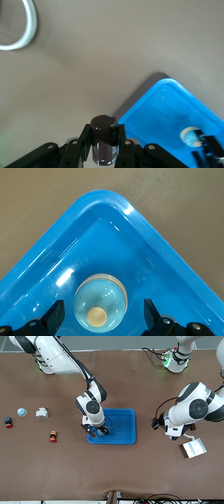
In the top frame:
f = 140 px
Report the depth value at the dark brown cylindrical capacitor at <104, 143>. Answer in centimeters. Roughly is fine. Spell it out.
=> Fourteen centimetres
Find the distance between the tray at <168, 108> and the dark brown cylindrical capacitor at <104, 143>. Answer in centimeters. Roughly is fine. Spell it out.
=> Thirty-two centimetres
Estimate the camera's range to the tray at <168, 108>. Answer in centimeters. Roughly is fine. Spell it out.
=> Forty centimetres
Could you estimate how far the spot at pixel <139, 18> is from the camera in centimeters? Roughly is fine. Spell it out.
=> Thirty-one centimetres
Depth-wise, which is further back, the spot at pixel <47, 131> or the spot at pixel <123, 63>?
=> The spot at pixel <47, 131>
